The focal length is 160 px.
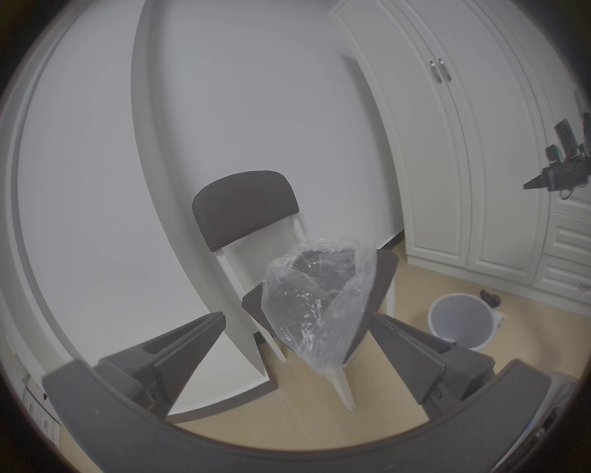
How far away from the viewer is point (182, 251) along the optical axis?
1.269ft

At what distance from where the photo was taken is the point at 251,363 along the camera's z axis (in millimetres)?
451

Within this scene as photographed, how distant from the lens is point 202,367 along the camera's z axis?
37.5 cm

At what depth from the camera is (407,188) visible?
0.76m

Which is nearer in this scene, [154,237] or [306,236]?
[154,237]

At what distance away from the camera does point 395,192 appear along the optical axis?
1.14 meters

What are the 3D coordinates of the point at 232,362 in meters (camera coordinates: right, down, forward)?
(-0.211, 0.412, 0.419)

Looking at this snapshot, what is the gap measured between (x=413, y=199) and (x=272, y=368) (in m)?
1.14

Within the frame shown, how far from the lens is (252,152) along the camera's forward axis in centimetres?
63.7

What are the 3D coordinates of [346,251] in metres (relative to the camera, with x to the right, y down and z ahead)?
(0.147, 0.042, 0.454)

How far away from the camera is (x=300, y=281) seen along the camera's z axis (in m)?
0.35

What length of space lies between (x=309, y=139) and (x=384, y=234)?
34.48 inches

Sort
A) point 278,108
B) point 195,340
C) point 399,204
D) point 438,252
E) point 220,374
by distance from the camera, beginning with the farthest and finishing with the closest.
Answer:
point 399,204
point 438,252
point 278,108
point 220,374
point 195,340

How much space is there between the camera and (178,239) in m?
0.39

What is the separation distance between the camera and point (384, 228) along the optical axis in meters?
1.13

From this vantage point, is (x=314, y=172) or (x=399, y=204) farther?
(x=399, y=204)

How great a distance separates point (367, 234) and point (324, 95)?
0.94 metres

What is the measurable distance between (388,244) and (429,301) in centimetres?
61.6

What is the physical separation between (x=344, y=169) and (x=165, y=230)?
900 mm

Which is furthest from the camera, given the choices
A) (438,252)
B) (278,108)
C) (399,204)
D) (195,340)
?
(399,204)

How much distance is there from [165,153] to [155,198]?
1.083 feet

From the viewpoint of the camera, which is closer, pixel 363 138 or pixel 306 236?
pixel 306 236

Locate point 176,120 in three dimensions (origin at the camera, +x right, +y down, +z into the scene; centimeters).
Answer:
(-49.5, -47.9, 46.4)
